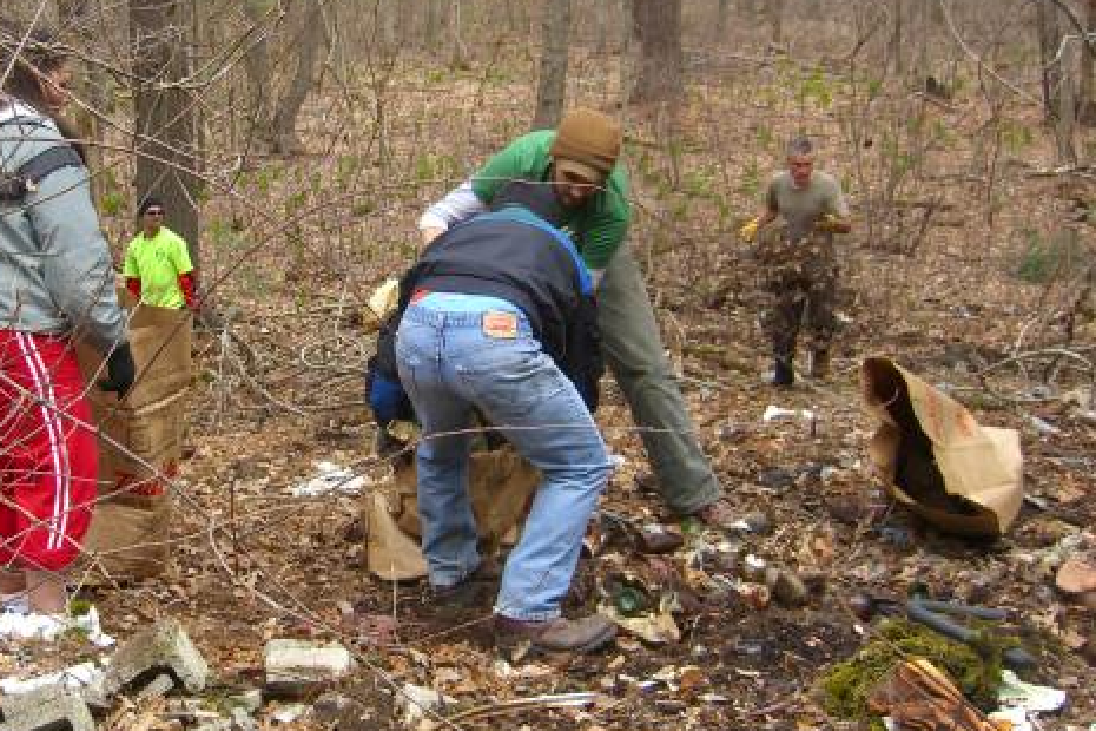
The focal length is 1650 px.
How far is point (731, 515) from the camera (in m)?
5.245
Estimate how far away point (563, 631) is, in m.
4.195
